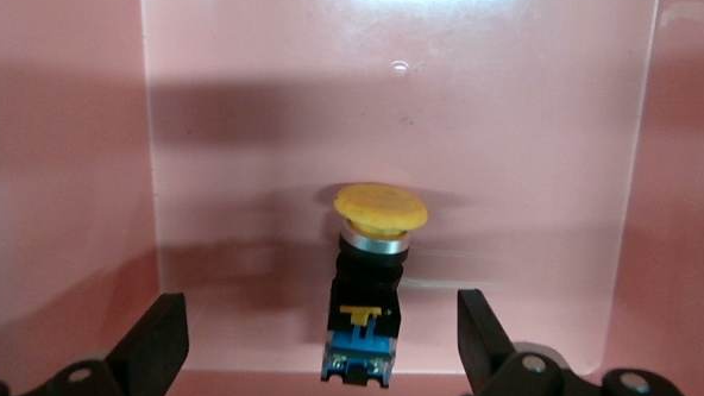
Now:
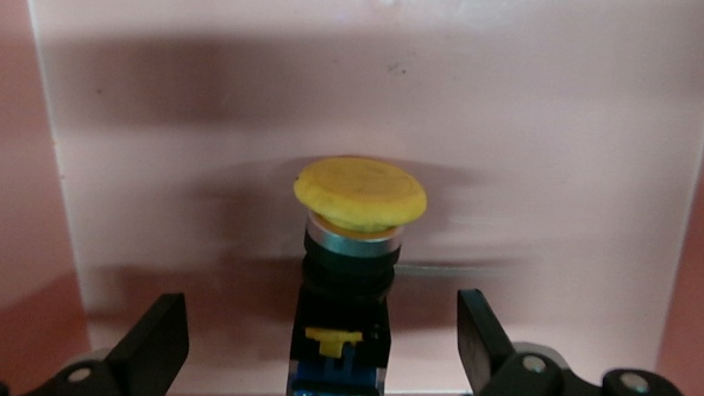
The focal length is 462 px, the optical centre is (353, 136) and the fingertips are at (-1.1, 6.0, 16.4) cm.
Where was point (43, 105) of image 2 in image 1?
[146, 135]
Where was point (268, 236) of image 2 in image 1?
[309, 241]
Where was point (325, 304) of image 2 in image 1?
[354, 290]
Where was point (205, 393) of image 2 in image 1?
[247, 369]
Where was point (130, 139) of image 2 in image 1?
[208, 163]
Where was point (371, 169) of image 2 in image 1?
[388, 192]
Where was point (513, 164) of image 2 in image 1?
[491, 190]
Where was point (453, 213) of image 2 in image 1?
[447, 226]
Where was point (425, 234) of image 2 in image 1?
[426, 242]
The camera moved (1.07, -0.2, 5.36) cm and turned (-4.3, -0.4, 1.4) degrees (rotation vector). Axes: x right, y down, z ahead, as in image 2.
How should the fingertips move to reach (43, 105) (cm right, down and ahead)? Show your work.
Same point in image 1: (146, 135)
Lens distortion: small
Without the rotation = (146, 135) rotated by (4.3, 0.4, -1.4) degrees = (149, 105)
Disparity in x = 149 - 43 = 106 px
Pixels from centre = 149 - 353 = -204 px
Depth = (focal length * move right - pixels from centre * move ahead) / disparity = (462 * 1.07 - (-204) * 5.36) / 106 = (494.34 - (-1093.44)) / 106 = 1587.78 / 106 = 15.0 cm
Right of the camera = (x - centre x) * depth / focal length = (43 - 353) * 15.0 / 462 = -10.1 cm
Down from the camera = (y - centre y) * depth / focal length = (105 - 136) * 15.0 / 462 = -1.0 cm
From the fingertips = (right, down, depth) - fingertips = (-10.1, -1.0, 15.0) - (-1.1, 6.0, 16.4) = (-9.0, -7.0, -1.4) cm
Between the fingers? no
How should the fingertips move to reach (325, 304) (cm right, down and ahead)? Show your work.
Same point in image 1: (354, 290)
Lens distortion: small
Without the rotation = (354, 290) rotated by (4.3, 0.4, -1.4) degrees = (360, 252)
Disparity in y = 252 - 304 = -52 px
Pixels from centre = 252 - 136 = 116 px
Depth = (focal length * move down - pixels from centre * move ahead) / disparity = (462 * (-0.2) - 116 * 5.36) / (-52) = (-92.4 - 621.76) / (-52) = -714.16 / (-52) = 13.7 cm
Right of the camera = (x - centre x) * depth / focal length = (325 - 353) * 13.7 / 462 = -0.8 cm
Down from the camera = (y - centre y) * depth / focal length = (304 - 136) * 13.7 / 462 = 5.0 cm
From the fingertips = (right, down, depth) - fingertips = (-0.8, 5.0, 13.7) - (-1.1, 6.0, 16.4) = (0.3, -1.0, -2.7) cm
Between the fingers? maybe
